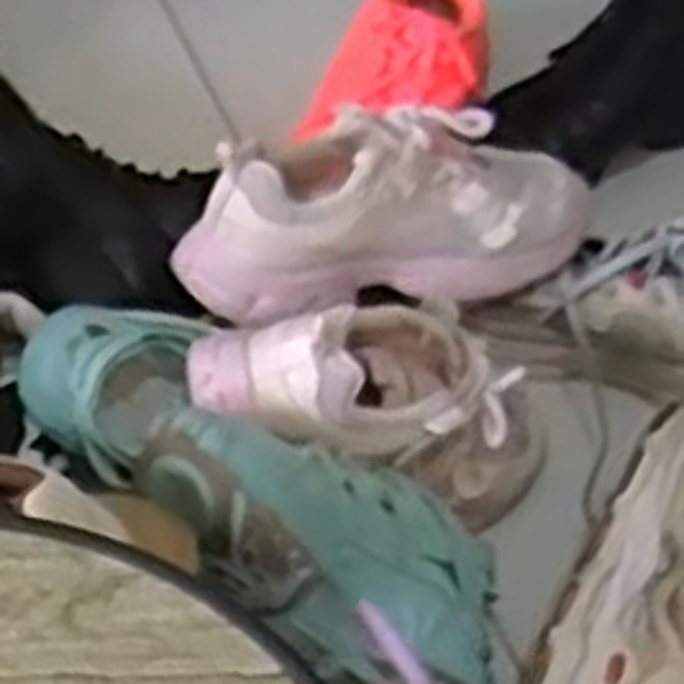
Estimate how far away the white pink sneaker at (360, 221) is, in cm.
90.4
